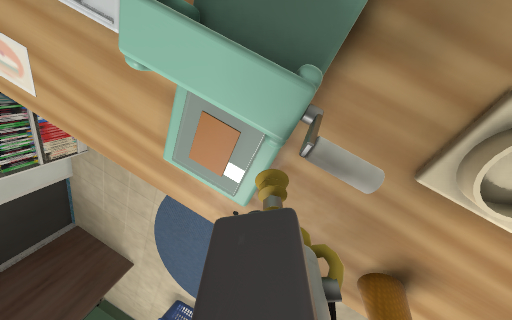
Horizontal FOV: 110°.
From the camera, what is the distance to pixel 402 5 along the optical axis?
17.6cm

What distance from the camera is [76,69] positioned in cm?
32.9

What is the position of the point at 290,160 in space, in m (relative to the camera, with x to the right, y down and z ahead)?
(0.052, 0.001, 0.274)

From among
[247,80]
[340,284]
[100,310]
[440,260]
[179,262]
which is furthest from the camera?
[100,310]

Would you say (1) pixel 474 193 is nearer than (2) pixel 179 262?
Yes

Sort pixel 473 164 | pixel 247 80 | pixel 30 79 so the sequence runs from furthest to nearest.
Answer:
pixel 30 79 → pixel 473 164 → pixel 247 80

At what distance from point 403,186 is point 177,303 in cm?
310.1

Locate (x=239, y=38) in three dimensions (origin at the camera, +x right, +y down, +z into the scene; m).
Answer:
(-0.018, -0.136, 0.202)

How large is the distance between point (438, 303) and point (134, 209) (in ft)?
7.45

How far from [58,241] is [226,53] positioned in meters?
3.37

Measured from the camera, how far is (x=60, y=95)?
368mm

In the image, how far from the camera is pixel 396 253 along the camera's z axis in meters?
0.28

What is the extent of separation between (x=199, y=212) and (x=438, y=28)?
432 mm

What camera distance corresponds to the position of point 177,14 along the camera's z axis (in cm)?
13.4

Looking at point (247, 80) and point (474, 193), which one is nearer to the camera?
point (247, 80)

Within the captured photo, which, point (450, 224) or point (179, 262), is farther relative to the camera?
point (179, 262)

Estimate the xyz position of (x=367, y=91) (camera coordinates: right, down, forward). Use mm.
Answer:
(130, -80, 211)

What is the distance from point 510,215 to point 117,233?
116.02 inches

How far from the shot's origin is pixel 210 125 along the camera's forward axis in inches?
9.63

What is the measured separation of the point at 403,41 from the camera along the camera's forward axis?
0.18 metres

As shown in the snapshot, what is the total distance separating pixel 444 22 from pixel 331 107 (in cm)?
12.0

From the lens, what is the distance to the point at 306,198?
29.2 cm

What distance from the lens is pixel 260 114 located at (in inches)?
5.60
